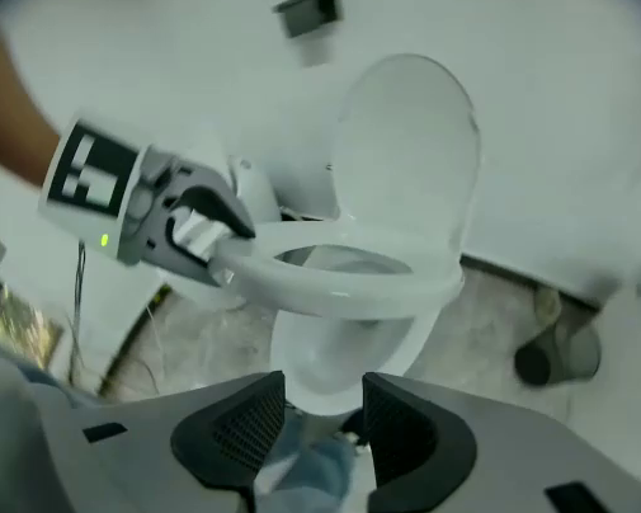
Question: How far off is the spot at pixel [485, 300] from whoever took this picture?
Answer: Around 691 mm.

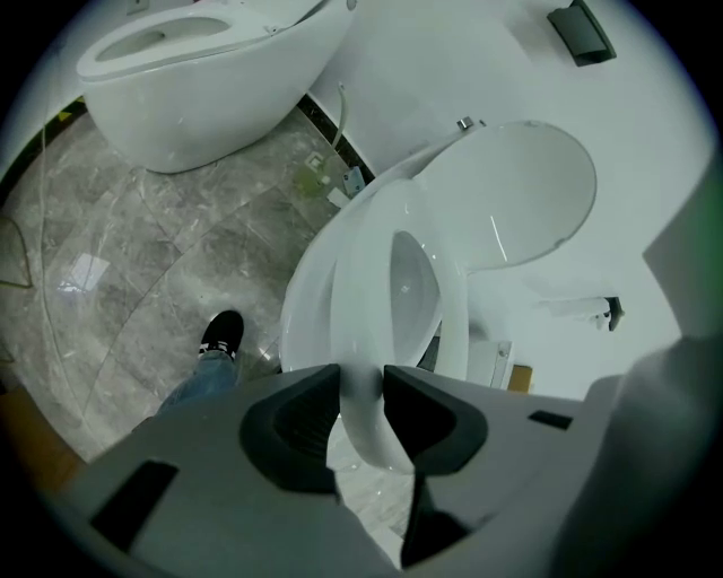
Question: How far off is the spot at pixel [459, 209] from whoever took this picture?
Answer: Around 365 mm.

